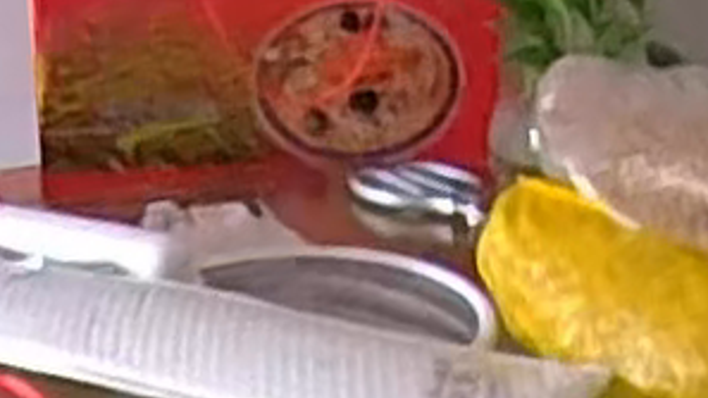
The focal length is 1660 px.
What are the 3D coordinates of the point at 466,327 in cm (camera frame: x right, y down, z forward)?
(6.5, 7.5, 97.3)

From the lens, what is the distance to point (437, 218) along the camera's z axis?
3.995ft

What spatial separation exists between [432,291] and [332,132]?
378 millimetres

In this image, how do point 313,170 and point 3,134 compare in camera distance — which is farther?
point 3,134

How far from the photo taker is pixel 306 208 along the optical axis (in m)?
1.362

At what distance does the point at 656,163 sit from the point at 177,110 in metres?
0.588

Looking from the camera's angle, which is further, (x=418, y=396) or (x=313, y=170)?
(x=313, y=170)

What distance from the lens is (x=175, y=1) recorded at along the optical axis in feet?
4.303

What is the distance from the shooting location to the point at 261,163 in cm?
135.7

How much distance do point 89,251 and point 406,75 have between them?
41.0cm

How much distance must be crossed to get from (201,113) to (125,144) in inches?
2.63

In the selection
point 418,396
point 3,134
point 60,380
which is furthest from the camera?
point 3,134

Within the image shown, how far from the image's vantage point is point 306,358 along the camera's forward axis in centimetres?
86.0

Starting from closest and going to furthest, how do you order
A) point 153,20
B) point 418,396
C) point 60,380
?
point 418,396 < point 60,380 < point 153,20

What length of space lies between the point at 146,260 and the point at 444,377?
0.261 m

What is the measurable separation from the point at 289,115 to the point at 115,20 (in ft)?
0.530

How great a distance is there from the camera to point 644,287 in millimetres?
850

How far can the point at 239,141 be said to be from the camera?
4.432ft

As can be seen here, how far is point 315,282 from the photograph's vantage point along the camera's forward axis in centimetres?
103.7

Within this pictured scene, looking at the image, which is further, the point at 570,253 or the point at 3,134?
the point at 3,134

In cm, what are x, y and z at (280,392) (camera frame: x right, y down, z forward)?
(-3.8, 9.9, 84.9)

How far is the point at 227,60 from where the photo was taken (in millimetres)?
1332

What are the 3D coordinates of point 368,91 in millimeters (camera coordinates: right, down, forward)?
(11, -87, 1351)
